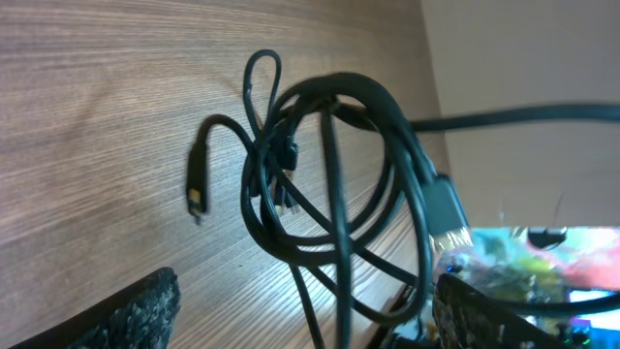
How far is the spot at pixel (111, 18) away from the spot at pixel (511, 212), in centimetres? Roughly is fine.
91 cm.

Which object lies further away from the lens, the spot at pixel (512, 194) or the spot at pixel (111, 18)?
The spot at pixel (512, 194).

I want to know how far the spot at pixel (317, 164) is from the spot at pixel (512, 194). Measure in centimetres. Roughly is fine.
63 cm.

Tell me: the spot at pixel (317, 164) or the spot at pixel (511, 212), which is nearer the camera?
The spot at pixel (317, 164).

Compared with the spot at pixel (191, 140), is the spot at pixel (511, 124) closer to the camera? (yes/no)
No.

